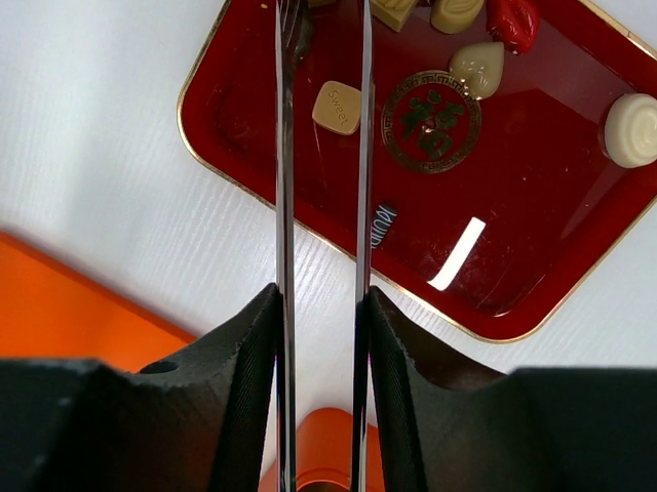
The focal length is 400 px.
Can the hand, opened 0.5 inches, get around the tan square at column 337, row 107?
No
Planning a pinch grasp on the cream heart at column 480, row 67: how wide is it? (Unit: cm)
Roughly 2.7 centimeters
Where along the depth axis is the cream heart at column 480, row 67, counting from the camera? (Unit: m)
Roughly 0.205 meters
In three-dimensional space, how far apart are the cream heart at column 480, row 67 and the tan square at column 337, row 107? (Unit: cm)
Roughly 7.6 centimeters
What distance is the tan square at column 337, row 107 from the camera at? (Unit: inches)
Roughly 8.3 inches
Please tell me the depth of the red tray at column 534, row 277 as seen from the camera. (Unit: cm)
Roughly 24.2 centimeters
